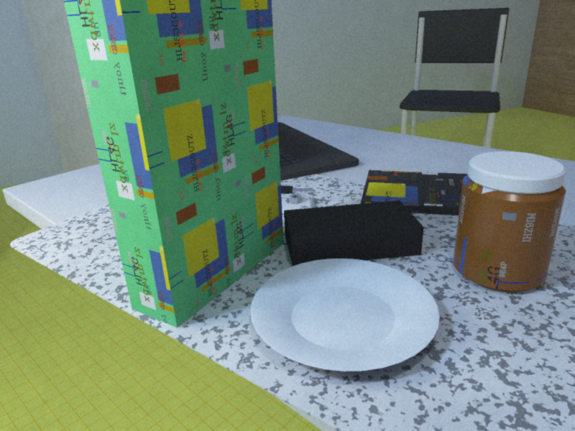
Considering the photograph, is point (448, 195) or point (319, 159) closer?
point (448, 195)

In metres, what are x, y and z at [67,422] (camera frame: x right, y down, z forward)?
(-0.529, 0.500, 1.095)

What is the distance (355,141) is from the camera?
0.92m

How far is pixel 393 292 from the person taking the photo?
1.352ft

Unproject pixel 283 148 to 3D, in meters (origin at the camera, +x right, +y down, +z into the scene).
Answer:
(-0.007, -0.125, 0.846)

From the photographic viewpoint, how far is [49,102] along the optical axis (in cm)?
214.7

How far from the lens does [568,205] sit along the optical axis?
23.32 inches

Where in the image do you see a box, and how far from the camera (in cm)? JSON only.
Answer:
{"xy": [352, 232], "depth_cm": 46.8}

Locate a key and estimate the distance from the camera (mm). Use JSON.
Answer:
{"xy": [291, 189], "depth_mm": 672}

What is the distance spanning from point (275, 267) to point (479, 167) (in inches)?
8.66

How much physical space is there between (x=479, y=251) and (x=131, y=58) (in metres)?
0.33

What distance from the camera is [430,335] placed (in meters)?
0.35

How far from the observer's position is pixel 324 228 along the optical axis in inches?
18.90

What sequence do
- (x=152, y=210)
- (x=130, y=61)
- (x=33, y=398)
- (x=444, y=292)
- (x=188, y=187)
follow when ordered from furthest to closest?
(x=33, y=398), (x=444, y=292), (x=188, y=187), (x=152, y=210), (x=130, y=61)

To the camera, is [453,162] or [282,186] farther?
[453,162]

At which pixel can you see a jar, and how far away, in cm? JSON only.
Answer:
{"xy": [509, 220], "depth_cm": 38.7}

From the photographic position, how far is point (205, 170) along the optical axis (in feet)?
1.26

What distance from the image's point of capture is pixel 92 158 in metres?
2.02

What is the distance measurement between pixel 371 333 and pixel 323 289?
75 millimetres

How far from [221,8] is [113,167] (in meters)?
0.15

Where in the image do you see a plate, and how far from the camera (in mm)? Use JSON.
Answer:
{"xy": [344, 314], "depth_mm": 393}
